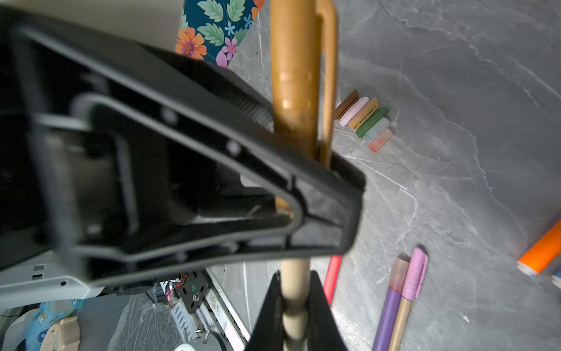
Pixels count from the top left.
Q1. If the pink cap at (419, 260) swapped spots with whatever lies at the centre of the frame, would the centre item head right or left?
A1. right

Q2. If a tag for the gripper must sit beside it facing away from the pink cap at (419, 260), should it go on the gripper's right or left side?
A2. left

